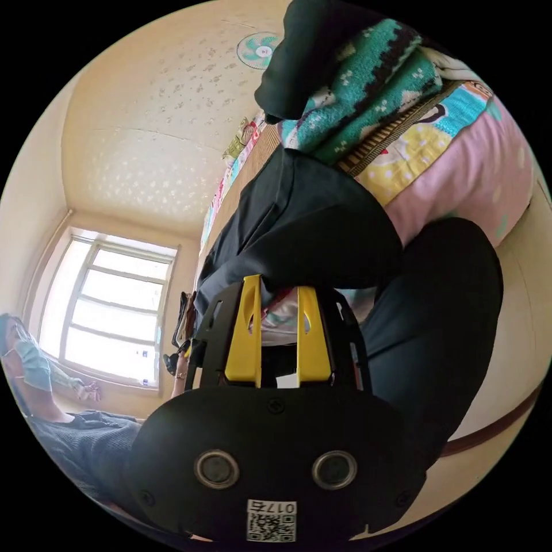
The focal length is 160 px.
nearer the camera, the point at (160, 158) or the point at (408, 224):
point at (408, 224)
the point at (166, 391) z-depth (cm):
117.3
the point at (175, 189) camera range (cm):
139.6
